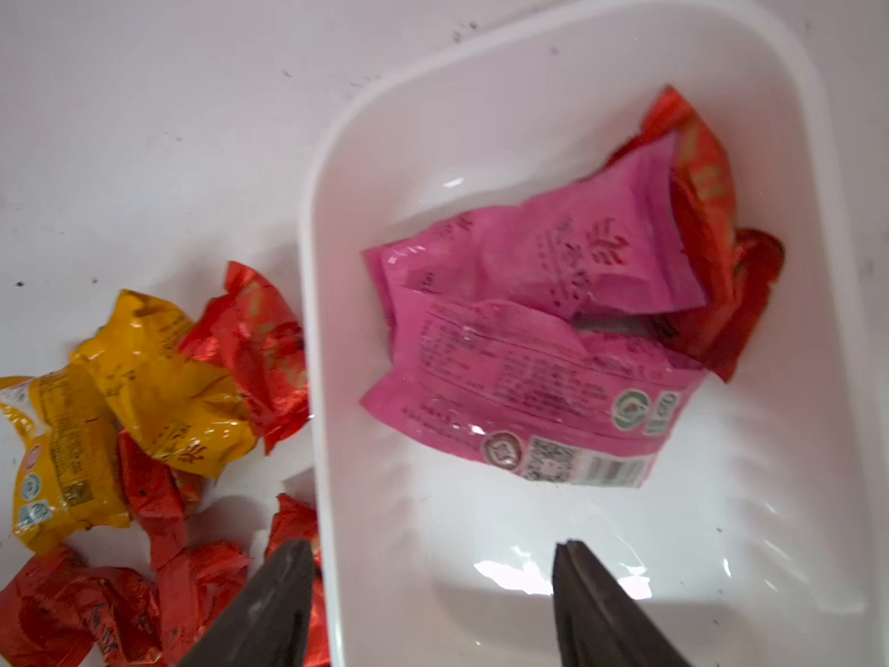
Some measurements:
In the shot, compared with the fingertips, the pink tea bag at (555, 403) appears higher.
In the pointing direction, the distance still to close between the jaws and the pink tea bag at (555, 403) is 5cm.
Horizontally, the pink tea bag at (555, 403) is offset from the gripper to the right.
